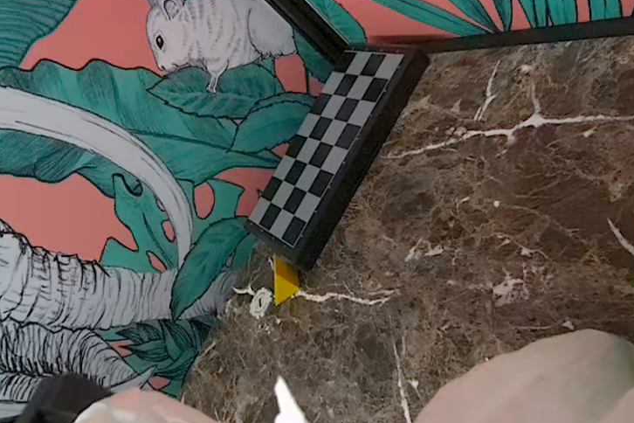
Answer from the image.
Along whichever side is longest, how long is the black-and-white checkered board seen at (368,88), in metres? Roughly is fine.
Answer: 0.26 m
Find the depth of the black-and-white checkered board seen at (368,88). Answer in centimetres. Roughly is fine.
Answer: 73 cm
